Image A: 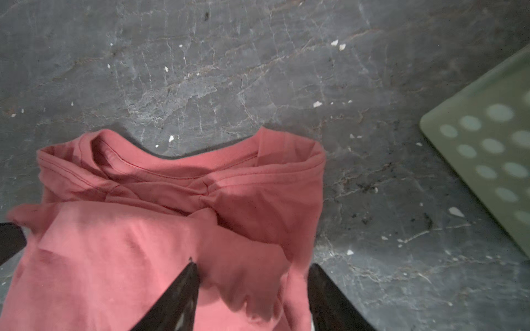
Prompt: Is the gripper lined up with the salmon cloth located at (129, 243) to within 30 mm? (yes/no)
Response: No.

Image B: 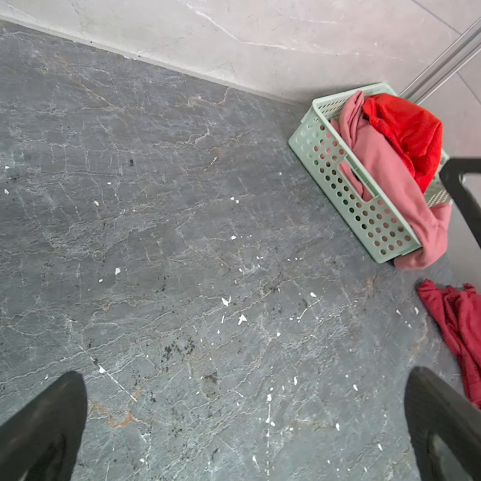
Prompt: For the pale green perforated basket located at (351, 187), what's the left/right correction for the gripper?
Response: Right: 160 mm.

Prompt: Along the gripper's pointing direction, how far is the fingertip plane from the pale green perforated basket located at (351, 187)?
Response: ~387 mm.

